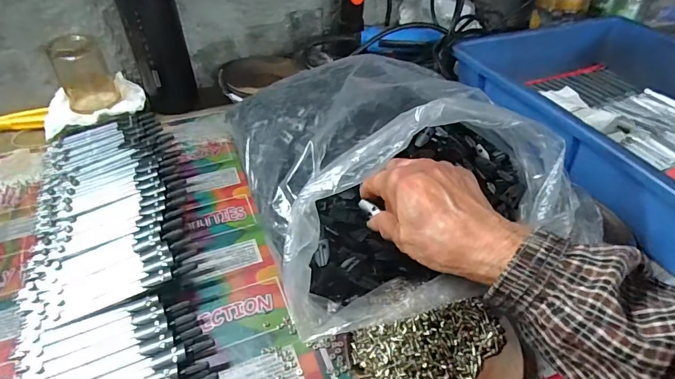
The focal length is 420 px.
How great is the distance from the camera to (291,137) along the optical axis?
400mm

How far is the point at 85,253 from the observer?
350mm

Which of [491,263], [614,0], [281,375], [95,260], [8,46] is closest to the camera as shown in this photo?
[491,263]

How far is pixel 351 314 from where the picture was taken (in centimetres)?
30.2

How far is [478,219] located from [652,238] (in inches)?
8.00

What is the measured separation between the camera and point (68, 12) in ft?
1.656

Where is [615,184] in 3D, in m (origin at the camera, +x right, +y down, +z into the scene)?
(0.249, -0.004, 0.379)

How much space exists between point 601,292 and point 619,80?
0.521 metres

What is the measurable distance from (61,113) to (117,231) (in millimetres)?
250

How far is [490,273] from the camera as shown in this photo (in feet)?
0.842

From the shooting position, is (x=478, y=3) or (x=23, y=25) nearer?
(x=23, y=25)

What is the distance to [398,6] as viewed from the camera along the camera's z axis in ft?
2.190

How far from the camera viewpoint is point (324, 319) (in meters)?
0.299

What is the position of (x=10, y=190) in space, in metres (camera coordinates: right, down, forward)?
(-0.340, 0.001, 0.439)

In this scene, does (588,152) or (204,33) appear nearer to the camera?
(588,152)

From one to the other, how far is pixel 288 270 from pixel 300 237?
2.4 cm

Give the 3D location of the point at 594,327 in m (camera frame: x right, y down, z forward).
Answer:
(0.131, 0.071, 0.216)

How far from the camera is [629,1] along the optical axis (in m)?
0.629

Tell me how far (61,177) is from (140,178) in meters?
0.097

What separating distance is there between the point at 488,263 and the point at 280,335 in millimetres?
159

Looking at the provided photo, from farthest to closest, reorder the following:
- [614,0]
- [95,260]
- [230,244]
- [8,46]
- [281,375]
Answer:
1. [614,0]
2. [8,46]
3. [230,244]
4. [95,260]
5. [281,375]

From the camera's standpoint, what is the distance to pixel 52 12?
50.5 cm
